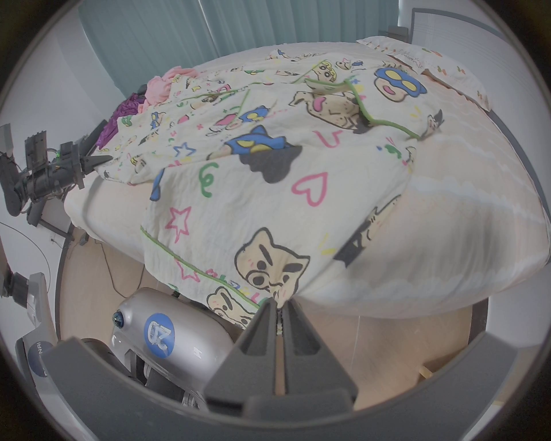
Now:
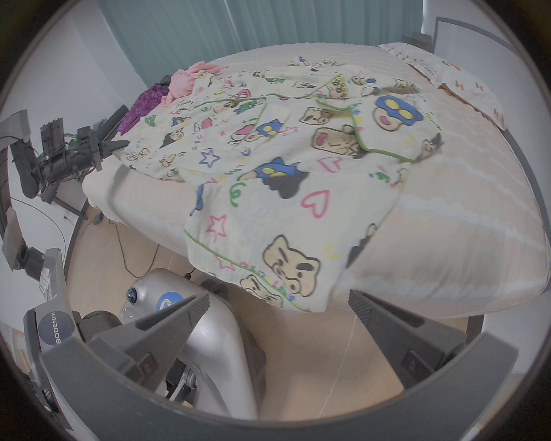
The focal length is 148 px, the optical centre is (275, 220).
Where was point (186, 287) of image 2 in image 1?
[173, 307]
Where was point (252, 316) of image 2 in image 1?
hidden
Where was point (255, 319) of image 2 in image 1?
hidden
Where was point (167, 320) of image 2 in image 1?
on the gripper
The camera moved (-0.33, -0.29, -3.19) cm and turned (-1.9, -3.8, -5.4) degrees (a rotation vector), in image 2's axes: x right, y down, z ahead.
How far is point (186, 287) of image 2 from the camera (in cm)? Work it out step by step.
In image 1: (173, 307)
Lens distortion: too large to triangulate
Estimated depth ≈ 30.5 cm
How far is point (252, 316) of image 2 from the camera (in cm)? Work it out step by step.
In image 1: hidden, so can't triangulate
Estimated depth ≈ 45.4 cm
